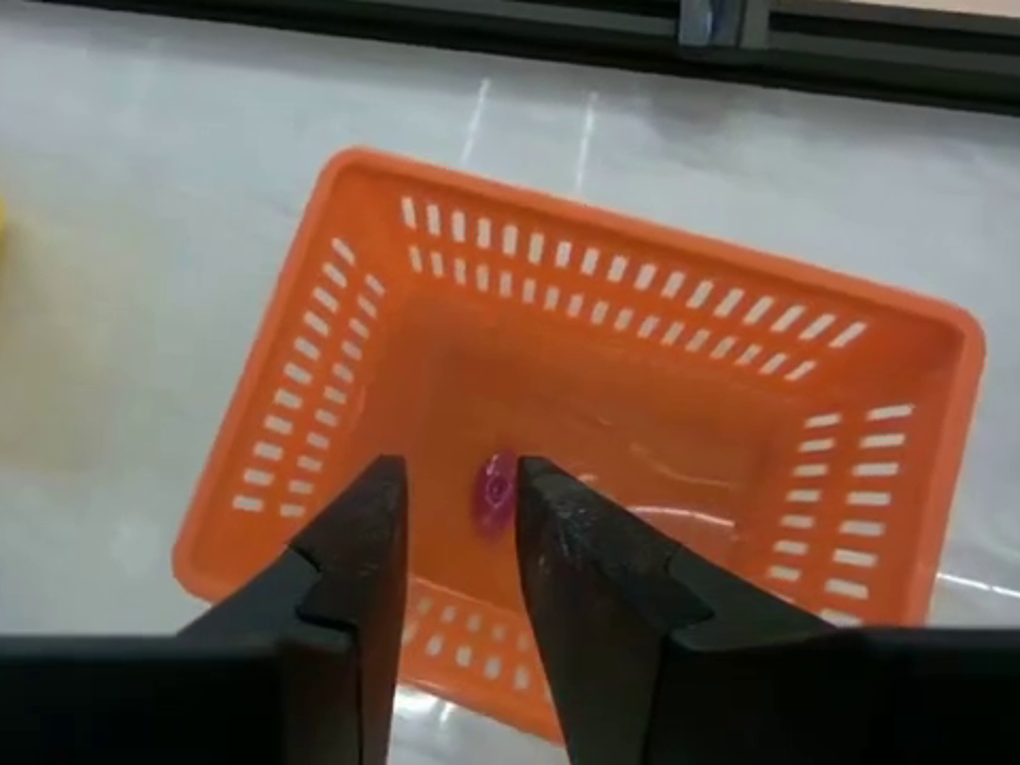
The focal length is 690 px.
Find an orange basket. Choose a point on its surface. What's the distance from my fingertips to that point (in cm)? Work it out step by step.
Where the fingertips would meet: pixel (475, 498), depth ≈ 10.9 cm
Orange basket: pixel (738, 383), depth ≈ 20.1 cm
Ahead = object depth − fingertip depth = 20.1 − 10.9 = 9.2 cm
Right of the fingertips ≈ 8.6 cm
Down from the fingertips ≈ -1.8 cm
Distance = √(ahead² + right² + down²) = √(9.2² + 8.6² + (-1.8)²) = 12.7 cm
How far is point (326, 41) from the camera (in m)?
0.248
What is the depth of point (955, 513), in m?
0.191
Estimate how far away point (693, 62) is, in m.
0.224
